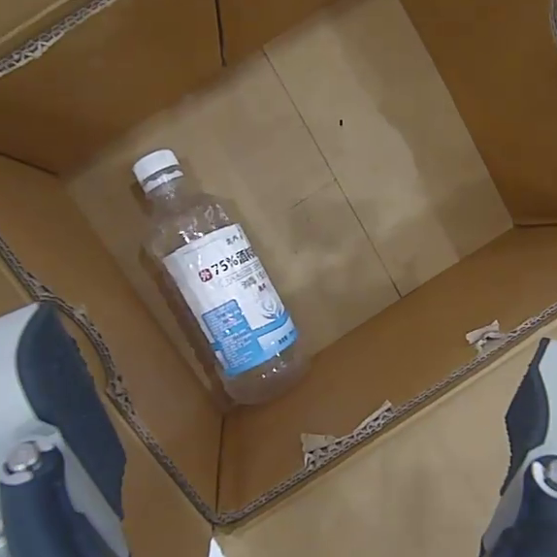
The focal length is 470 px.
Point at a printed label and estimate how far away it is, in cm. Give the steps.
Position in the image: (217, 272)
Endpoints: (198, 239), (267, 360)
Size in the image = sqrt((267 - 198)^2 + (360 - 239)^2) = 139 px
Real size ≈ 9.0 cm
Distance from the camera = focal length * real size / size in the image = 470 * 9.0 / 139 = 30.4 cm
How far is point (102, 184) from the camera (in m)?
0.337
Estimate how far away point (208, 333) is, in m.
0.304
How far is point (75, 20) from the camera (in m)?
0.190
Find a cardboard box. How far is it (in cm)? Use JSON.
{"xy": [330, 5], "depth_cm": 34.0}
